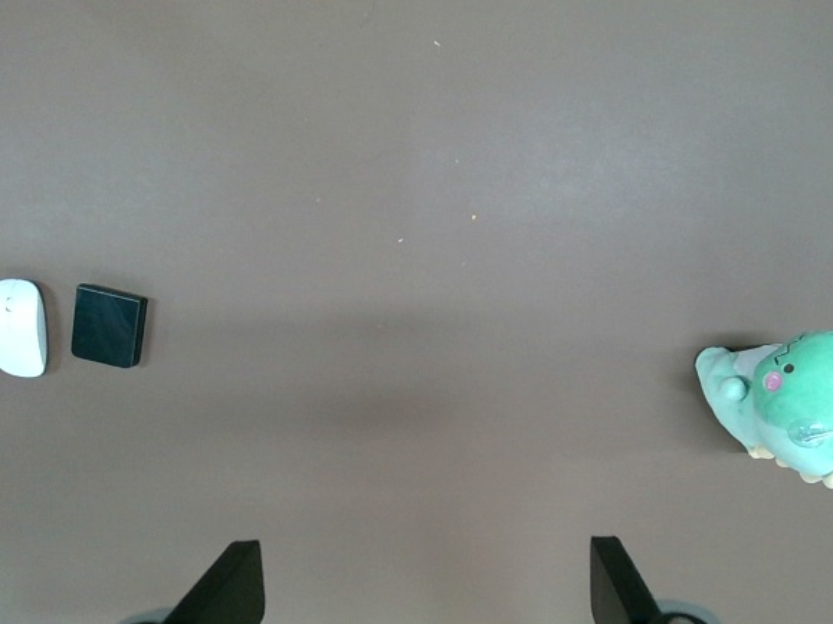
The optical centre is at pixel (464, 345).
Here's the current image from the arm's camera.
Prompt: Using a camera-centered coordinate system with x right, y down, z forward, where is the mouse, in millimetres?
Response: (-501, -20, 622)

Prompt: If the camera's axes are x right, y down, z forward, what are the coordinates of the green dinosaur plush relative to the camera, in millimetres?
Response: (268, 51, 460)

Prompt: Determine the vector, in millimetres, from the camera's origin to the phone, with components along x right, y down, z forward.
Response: (-395, -24, 619)

